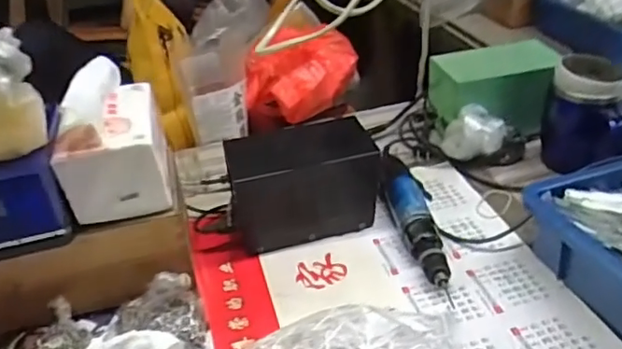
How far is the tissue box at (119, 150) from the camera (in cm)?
55.7
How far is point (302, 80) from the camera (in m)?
0.826
